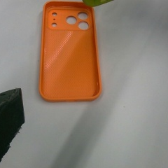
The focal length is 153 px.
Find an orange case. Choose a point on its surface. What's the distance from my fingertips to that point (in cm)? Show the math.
Where the fingertips would meet: pixel (96, 94), depth ≈ 11.4 cm
Orange case: pixel (70, 57), depth ≈ 20.6 cm
Ahead = object depth - fingertip depth = 20.6 - 11.4 = 9.2 cm
Right of the fingertips ≈ -2.7 cm
Down from the fingertips ≈ -4.4 cm
Straight-line distance = √(ahead² + right² + down²) = √(9.2² + (-2.7)² + (-4.4)²) = 10.5 cm
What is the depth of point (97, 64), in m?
0.200
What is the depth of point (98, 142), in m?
0.173
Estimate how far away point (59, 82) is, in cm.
19.2
